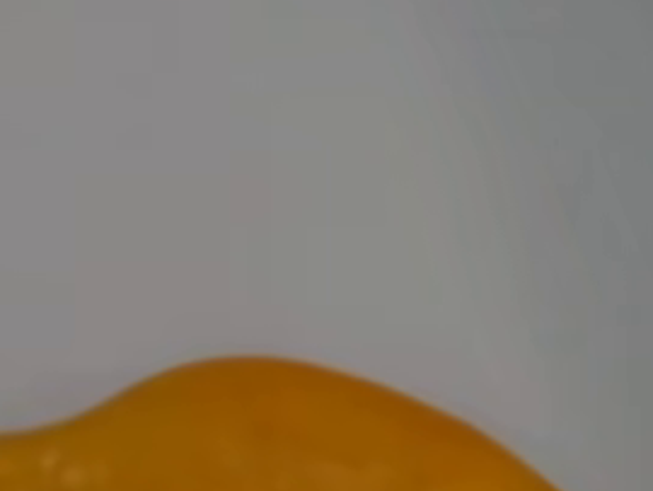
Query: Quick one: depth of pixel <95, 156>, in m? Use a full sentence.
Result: From the viewpoint of this photo, pixel <95, 156> is 0.251 m away.
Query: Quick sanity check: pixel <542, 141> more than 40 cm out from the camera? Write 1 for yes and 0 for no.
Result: 0
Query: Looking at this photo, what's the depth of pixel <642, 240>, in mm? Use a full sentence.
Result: Along the camera's viewing axis, pixel <642, 240> is 261 mm out.
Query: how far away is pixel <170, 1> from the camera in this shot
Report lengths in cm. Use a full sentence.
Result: The estimated depth of pixel <170, 1> from the camera is 27.5 cm.
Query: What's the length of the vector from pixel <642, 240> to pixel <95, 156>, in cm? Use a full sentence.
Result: The estimated distance from pixel <95, 156> to pixel <642, 240> is 9.7 cm.
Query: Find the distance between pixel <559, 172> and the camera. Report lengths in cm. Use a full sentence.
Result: Pixel <559, 172> has a depth from the camera of 26.7 cm.
